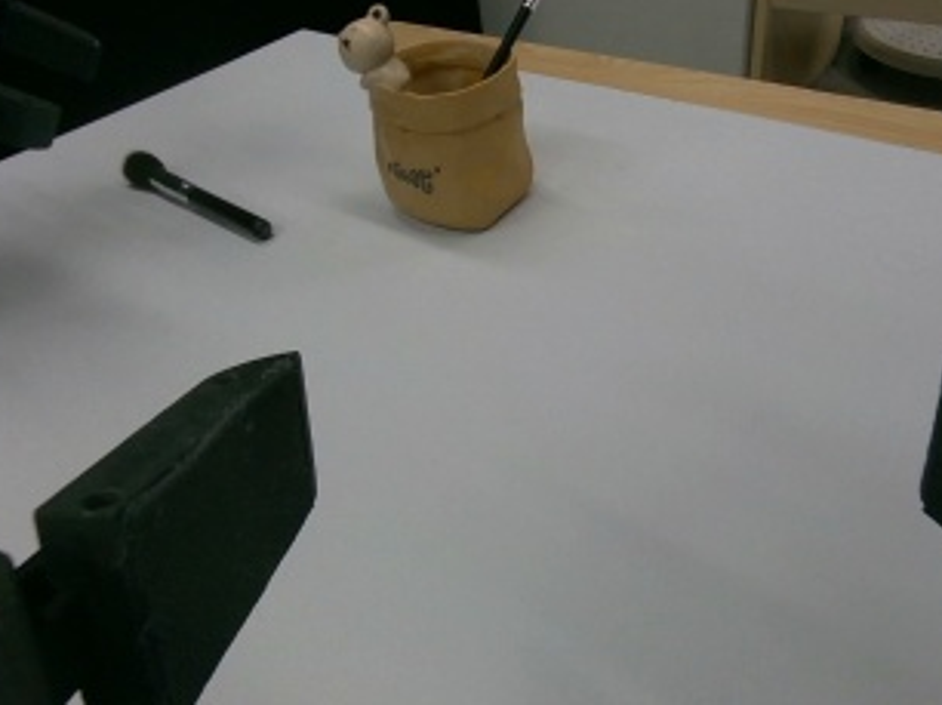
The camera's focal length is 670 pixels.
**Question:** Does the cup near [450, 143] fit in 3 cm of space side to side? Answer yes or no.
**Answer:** no

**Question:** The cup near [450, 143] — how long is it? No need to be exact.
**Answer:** My estimate is 10 cm.

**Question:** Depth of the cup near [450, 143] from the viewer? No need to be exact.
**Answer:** About 32 cm.

